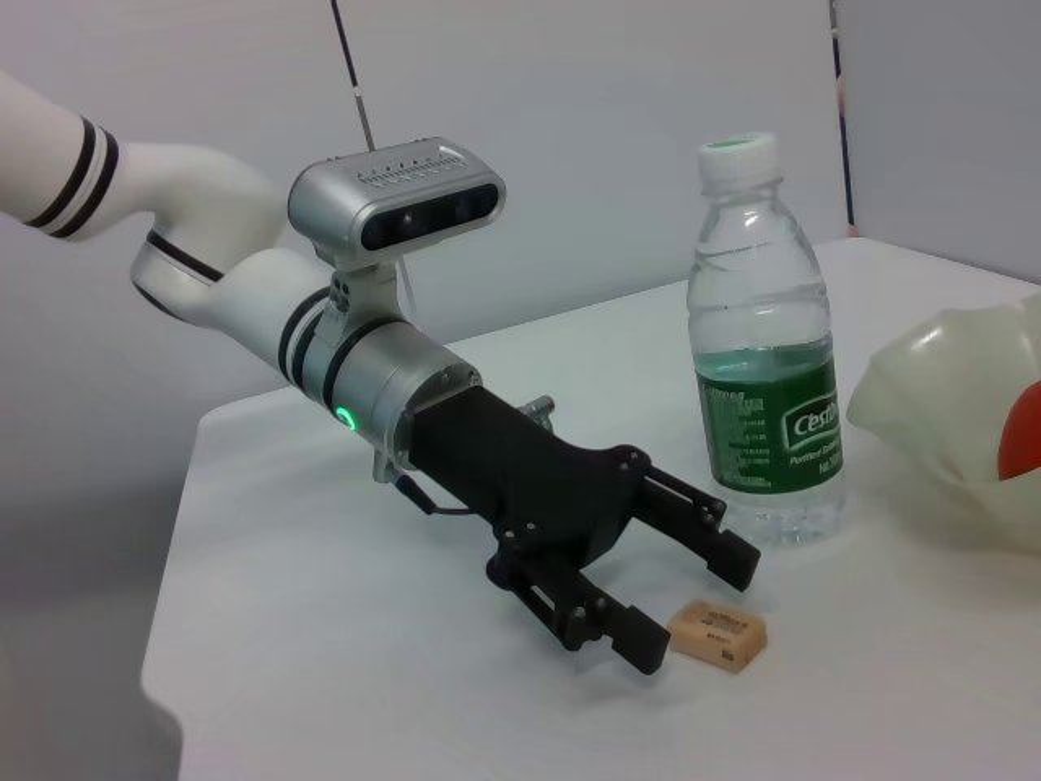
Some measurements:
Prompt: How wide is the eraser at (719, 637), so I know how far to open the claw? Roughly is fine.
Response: About 2 cm.

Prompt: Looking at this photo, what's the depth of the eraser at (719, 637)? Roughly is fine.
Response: About 38 cm.

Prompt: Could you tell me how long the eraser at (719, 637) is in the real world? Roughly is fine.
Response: About 4 cm.

